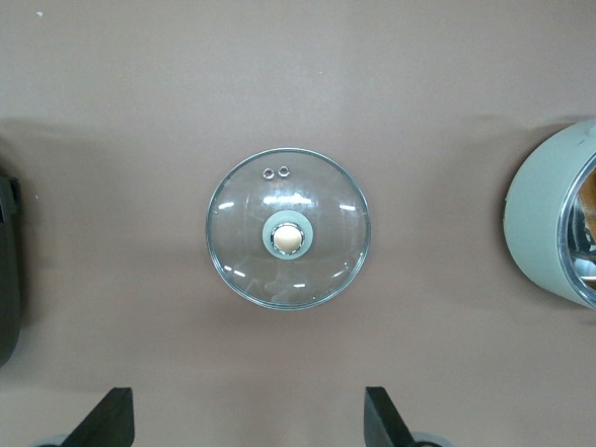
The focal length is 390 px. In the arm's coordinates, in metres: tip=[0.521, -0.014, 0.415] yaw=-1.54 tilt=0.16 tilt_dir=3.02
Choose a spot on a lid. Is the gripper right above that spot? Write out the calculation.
Lid: at (288, 223)
Where the gripper would land: (274, 224)
Error right in the picture ~ 0.020 m
Error up in the picture ~ 0.002 m
Picture right, in the arm's axes = (cos(yaw), sin(yaw)) = (cos(-1.54), sin(-1.54)) = (0.031, -1.000)
Picture up, in the arm's axes = (-sin(yaw), cos(yaw)) = (1.000, 0.031)
Move = error right * picture right + error up * picture up = 0.020 * (0.031, -1.000) + 0.002 * (1.000, 0.031) = (0.003, -0.020) m
New position = tip + move = (0.521, -0.014) + (0.003, -0.020) = (0.524, -0.034) m
Length of the move = sqrt(0.003**2 + (-0.020)**2) = 0.02022 m
Lined up (within 0.02 m)? 0.02022 >= 0.02, so no
